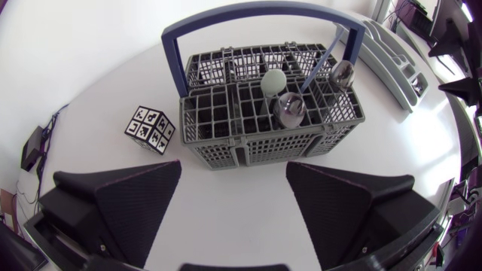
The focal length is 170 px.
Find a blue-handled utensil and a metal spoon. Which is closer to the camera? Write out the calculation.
Blue-handled utensil: at (311, 77), depth ≈ 17.9 cm
Metal spoon: at (290, 109), depth ≈ 15.0 cm
Comparison: 15.0 < 17.9
Closer to the camera: metal spoon
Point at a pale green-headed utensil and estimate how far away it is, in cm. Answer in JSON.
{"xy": [273, 77], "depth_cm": 14.6}
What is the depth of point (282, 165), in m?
0.265
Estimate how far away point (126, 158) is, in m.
0.297
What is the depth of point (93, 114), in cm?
37.3
